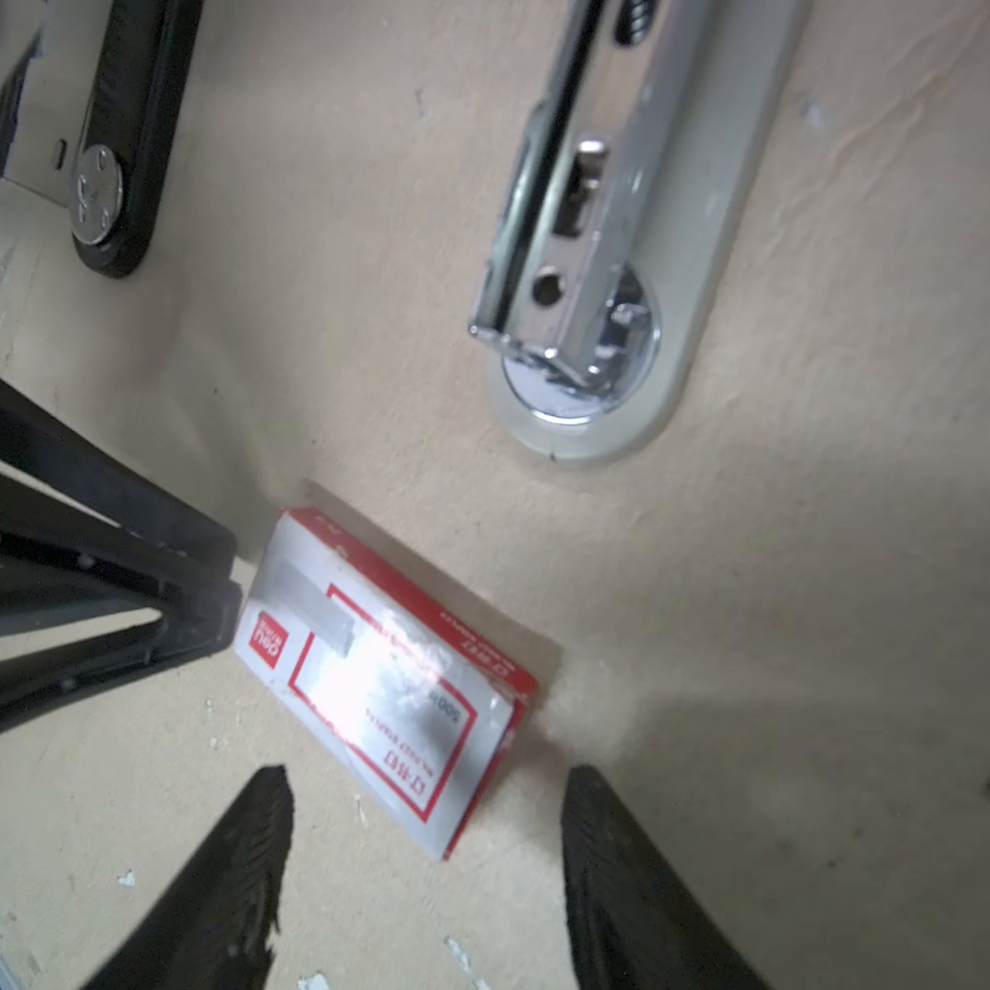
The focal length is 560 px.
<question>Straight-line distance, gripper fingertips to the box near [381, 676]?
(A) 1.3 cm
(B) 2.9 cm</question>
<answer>B</answer>
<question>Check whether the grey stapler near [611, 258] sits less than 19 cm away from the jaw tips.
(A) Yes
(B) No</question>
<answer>A</answer>
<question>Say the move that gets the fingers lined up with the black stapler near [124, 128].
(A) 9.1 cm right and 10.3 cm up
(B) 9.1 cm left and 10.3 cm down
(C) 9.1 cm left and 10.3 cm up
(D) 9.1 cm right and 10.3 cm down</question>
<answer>C</answer>
